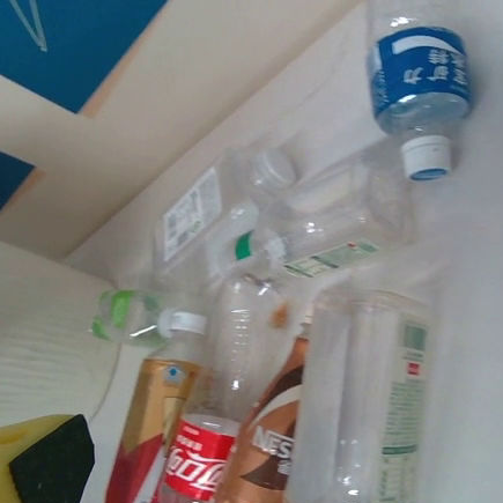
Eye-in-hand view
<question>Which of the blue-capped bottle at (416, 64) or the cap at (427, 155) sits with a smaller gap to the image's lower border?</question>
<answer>the cap</answer>
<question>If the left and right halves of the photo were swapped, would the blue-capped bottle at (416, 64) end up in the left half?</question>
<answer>yes</answer>
